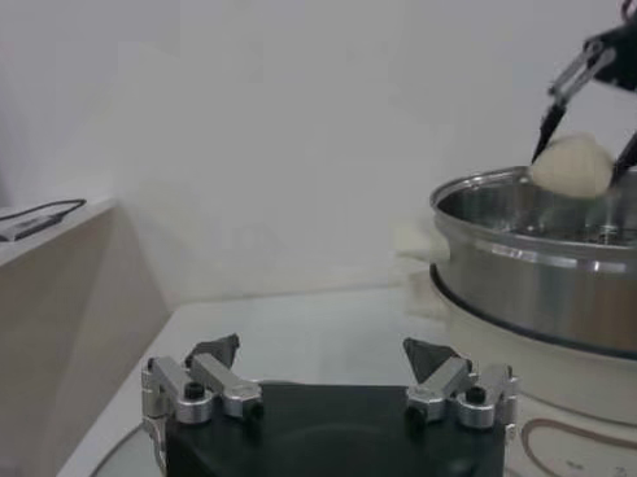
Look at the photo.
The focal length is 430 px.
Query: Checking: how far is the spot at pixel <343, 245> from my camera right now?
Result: 696 mm
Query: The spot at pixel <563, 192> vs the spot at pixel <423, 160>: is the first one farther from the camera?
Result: no
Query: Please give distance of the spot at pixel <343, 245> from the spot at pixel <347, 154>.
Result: 144 mm
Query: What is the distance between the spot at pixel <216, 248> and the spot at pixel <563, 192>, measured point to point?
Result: 501 mm
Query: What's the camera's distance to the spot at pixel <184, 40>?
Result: 626 mm
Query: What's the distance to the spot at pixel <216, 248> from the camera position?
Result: 705 mm
